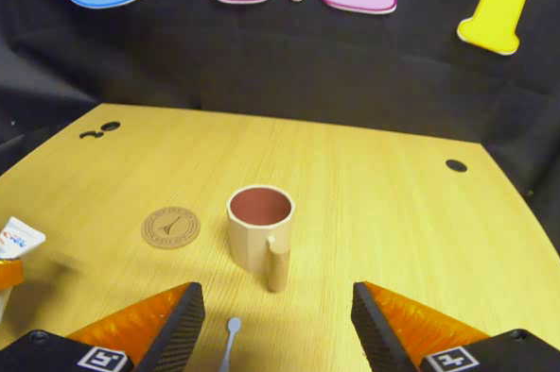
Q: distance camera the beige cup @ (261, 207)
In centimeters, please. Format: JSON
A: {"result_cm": 36.3}
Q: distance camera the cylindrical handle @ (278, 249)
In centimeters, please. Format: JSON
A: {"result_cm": 27.5}
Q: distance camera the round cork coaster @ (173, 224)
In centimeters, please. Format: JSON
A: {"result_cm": 41.7}
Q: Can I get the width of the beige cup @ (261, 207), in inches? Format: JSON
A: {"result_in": 2.6}
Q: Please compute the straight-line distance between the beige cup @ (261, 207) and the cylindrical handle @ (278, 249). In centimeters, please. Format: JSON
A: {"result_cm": 9.6}
